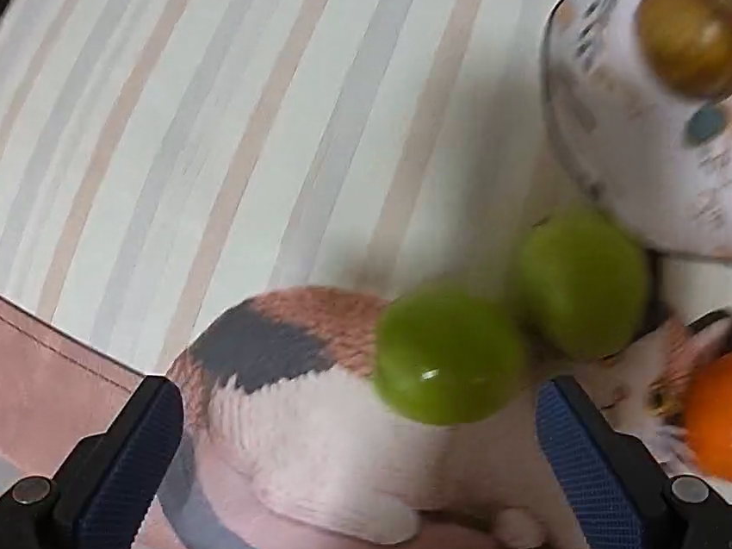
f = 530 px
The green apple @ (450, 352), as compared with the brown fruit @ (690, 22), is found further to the left in the image.
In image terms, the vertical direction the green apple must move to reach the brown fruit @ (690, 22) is up.
